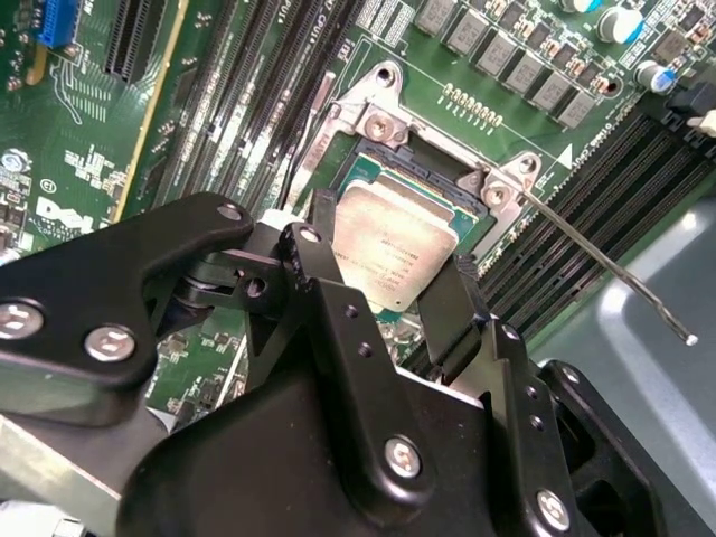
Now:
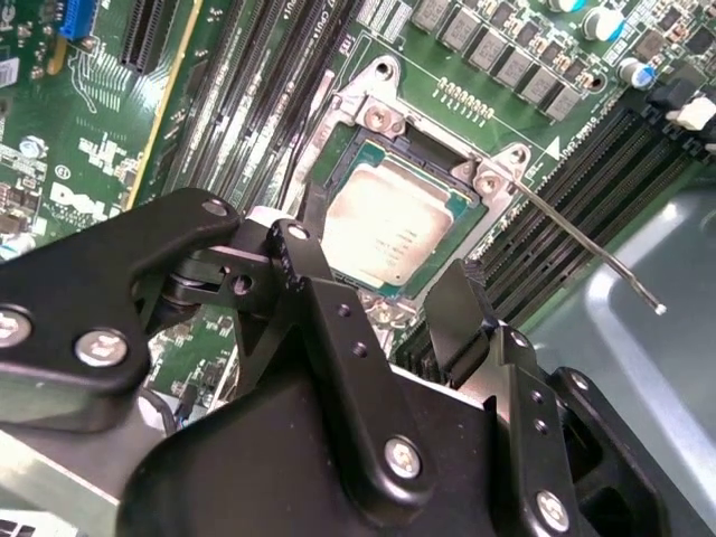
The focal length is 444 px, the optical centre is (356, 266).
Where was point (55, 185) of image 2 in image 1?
[41, 199]
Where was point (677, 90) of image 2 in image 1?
[701, 95]
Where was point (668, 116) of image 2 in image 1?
[690, 123]
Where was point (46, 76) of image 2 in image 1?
[25, 87]
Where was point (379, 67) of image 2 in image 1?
[381, 73]
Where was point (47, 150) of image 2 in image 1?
[31, 163]
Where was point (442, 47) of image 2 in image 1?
[447, 51]
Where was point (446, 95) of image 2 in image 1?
[452, 102]
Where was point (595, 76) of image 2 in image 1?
[611, 80]
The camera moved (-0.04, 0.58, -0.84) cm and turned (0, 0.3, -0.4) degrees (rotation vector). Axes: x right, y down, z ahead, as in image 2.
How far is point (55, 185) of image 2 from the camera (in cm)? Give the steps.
In image 1: (41, 199)
Lens distortion: small
Without the rotation = (41, 199) rotated by (0, -0.3, 0.4) degrees = (38, 197)
Shift in x = 38 − 55 = -17 px
Pixels from centre = 38 − 356 = -318 px
Depth = (focal length × move right − pixels from centre × move ahead) ÷ shift = (444 × (-0.04) − (-318) × (-0.84)) ÷ (-17) = (-17.76 − 267.12) ÷ (-17) = -284.88 ÷ (-17) = 16.8 cm
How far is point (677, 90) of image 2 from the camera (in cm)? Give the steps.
In image 1: (701, 95)
Lens distortion: small
Without the rotation = (701, 95) rotated by (0, -0.3, 0.4) degrees = (698, 98)
Shift in x = 698 − 677 = 21 px
Pixels from centre = 698 − 356 = 342 px
Depth = (focal length × move right − pixels from centre × move ahead) ÷ shift = (444 × (-0.04) − 342 × (-0.84)) ÷ 21 = (-17.76 − (-287.28)) ÷ 21 = 269.52 ÷ 21 = 12.8 cm
